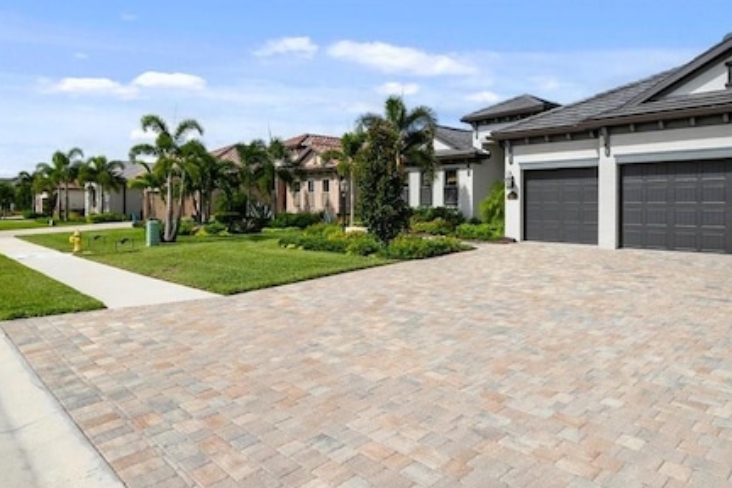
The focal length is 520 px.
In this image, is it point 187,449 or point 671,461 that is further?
point 187,449

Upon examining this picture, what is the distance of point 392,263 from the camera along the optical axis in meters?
14.4

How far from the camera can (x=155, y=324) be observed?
28.0 ft

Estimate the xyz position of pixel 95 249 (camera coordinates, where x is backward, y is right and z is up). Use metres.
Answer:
(-21.26, -9.99, -0.14)

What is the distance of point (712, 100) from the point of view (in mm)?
13041

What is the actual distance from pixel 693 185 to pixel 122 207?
1941 inches

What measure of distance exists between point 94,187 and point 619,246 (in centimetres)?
5091

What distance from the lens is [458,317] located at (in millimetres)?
8007

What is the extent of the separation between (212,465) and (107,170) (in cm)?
4639

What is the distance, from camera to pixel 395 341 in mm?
6932

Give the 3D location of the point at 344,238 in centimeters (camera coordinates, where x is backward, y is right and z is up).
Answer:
(-1885, -67, 25)

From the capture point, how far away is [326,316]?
852 cm

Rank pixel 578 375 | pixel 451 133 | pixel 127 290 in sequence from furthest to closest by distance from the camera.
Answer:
pixel 451 133
pixel 127 290
pixel 578 375

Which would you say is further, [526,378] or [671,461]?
[526,378]

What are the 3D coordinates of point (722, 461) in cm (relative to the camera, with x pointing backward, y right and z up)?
(-358, 258, -158)

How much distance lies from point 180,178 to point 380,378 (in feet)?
75.1

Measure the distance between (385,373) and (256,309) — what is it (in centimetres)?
404

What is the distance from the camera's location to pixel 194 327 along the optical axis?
322 inches

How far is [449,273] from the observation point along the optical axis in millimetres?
12214

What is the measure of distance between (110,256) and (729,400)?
1808cm

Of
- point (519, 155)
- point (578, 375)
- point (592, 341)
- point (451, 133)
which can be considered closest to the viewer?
point (578, 375)

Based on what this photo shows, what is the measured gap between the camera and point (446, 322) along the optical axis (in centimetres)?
774

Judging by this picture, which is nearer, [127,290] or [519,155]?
[127,290]
